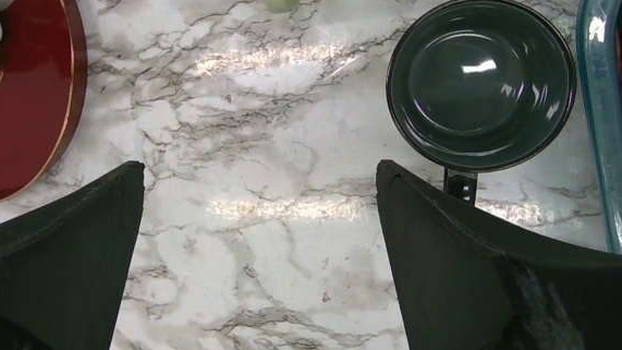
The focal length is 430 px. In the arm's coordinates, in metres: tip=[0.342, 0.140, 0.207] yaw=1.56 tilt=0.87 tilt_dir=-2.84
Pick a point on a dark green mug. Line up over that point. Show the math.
Dark green mug: pixel (483, 71)
Going straight down, the gripper lands at: (354, 126)
Error right in the picture ~ 0.089 m
Error up in the picture ~ 0.040 m
Picture right, in the arm's axes = (cos(yaw), sin(yaw)) = (cos(1.56), sin(1.56)) = (0.011, 1.000)
Picture up, in the arm's axes = (-sin(yaw), cos(yaw)) = (-1.000, 0.011)
Move = error right * picture right + error up * picture up = 0.089 * (0.011, 1.000) + 0.040 * (-1.000, 0.011) = (-0.039, 0.089) m
Goal = tip + move = (0.342, 0.140) + (-0.039, 0.089) = (0.303, 0.229) m
Length of the move = sqrt((-0.039)**2 + 0.089**2) = 0.097 m
Lined up before moving (within 0.02 m)? 0.097 >= 0.02, so no
